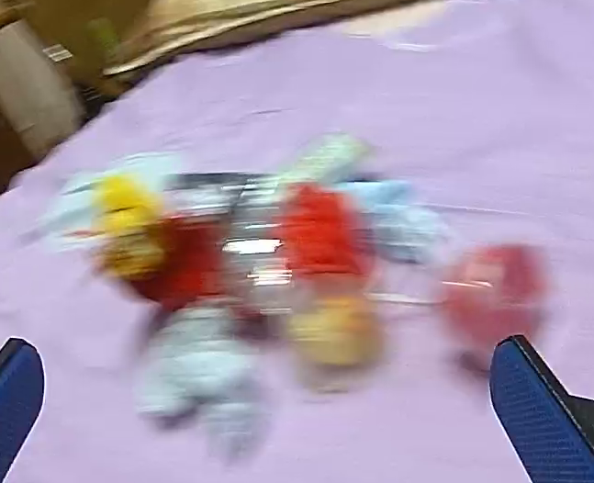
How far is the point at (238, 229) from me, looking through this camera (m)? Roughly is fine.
It's about 0.29m away.

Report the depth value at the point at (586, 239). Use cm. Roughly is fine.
It's 27cm away.

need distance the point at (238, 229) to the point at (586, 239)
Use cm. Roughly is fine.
It's about 18cm.

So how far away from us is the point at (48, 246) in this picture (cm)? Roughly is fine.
It's roughly 48cm from the lens.

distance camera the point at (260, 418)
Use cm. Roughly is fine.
It's 26cm away.

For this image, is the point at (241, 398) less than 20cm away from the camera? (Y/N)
N

